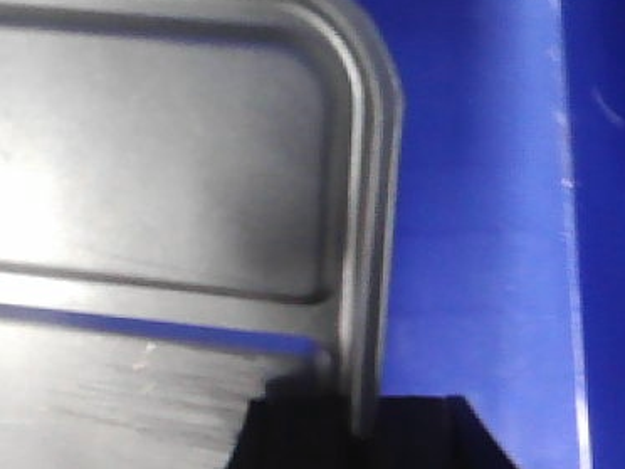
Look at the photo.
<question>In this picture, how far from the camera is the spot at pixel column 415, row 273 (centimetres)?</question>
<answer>33.6 centimetres.</answer>
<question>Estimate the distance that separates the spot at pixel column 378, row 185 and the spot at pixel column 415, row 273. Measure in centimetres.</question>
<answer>22.8 centimetres.</answer>
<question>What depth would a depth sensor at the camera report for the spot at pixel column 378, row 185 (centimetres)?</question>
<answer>11.1 centimetres.</answer>
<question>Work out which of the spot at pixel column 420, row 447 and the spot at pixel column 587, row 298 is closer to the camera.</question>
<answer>The spot at pixel column 420, row 447.</answer>
